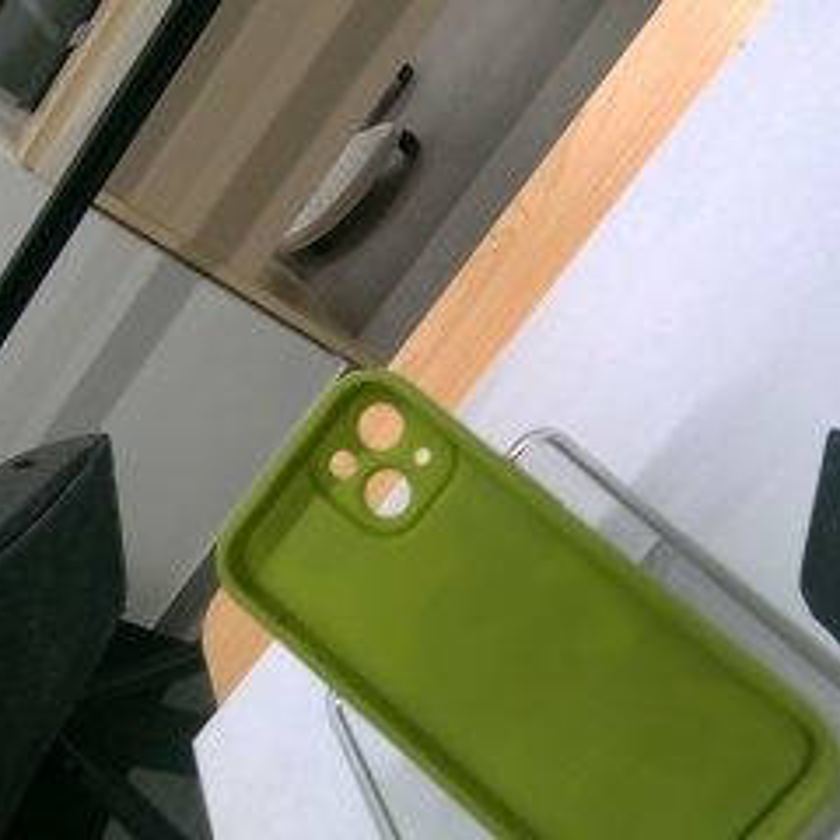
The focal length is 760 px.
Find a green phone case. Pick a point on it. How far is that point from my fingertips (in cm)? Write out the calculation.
Where the fingertips would meet: at (450, 463), depth ≈ 11.2 cm
Green phone case: at (523, 659), depth ≈ 19.6 cm
Forward = object depth - fingertip depth = 19.6 - 11.2 = 8.4 cm
Right of the fingertips ≈ 2.7 cm
Down from the fingertips ≈ 5.6 cm
Straight-line distance = √(forward² + right² + down²) = √(8.4² + 2.7² + 5.6²) = 10.5 cm
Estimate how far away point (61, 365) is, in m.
1.296
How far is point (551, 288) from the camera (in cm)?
36.2
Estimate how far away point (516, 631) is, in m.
0.196
